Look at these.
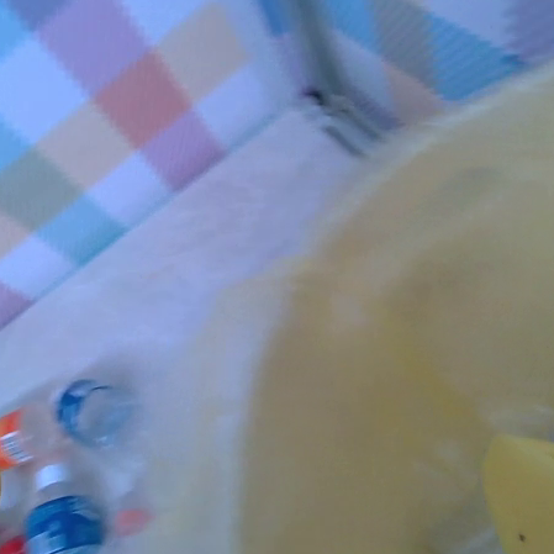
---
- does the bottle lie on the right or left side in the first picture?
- Left
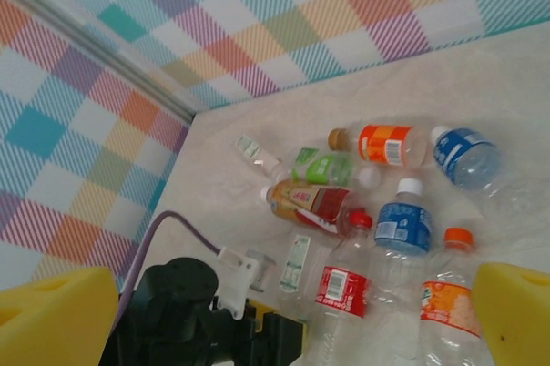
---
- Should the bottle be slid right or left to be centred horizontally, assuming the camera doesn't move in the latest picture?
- Left
